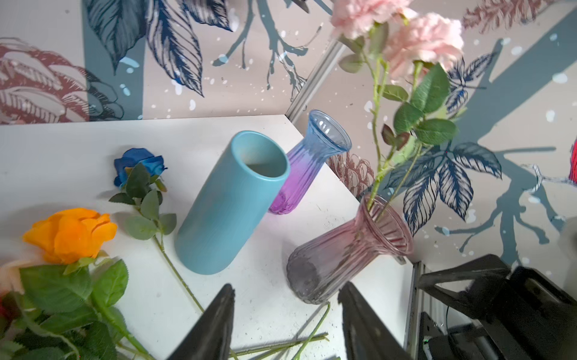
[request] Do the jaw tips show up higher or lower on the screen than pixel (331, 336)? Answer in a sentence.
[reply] The jaw tips are higher in the image.
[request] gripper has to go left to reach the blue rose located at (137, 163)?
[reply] yes
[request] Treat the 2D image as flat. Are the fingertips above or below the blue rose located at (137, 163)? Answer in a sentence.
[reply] In the 2D image, the fingertips are below the blue rose located at (137, 163).
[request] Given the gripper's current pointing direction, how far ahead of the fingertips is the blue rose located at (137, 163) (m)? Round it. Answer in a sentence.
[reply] Projected onto the approach axis, the distance from the fingertips to the blue rose located at (137, 163) comes to 0.22 m.
